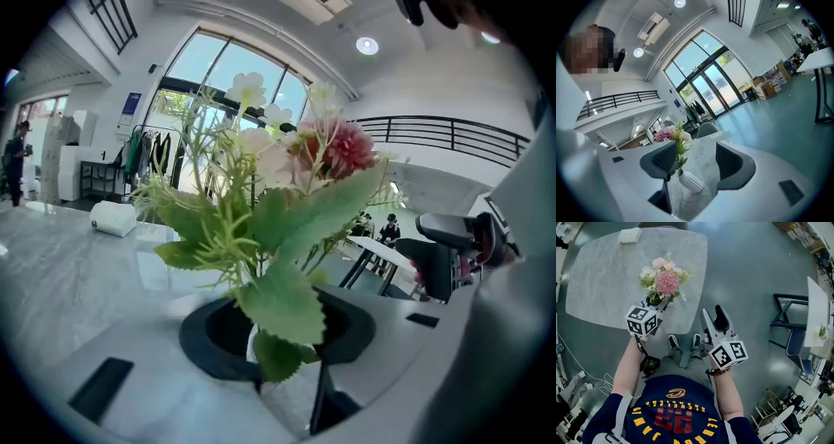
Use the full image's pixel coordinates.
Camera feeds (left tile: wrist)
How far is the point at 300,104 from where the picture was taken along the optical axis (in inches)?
120.20

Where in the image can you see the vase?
[288, 401]

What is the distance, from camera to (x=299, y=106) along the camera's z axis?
3.050 meters

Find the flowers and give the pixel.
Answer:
(295, 172)

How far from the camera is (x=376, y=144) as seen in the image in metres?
2.551
